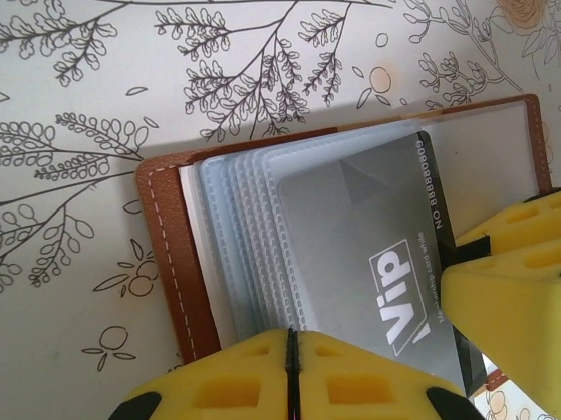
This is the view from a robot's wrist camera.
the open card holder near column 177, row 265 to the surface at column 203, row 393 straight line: 3.0 cm.
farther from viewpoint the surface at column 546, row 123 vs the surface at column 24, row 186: The surface at column 546, row 123.
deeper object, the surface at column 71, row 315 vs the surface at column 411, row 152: The surface at column 411, row 152.
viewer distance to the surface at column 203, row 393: 6.8 cm.
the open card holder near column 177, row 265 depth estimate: 8.9 cm.
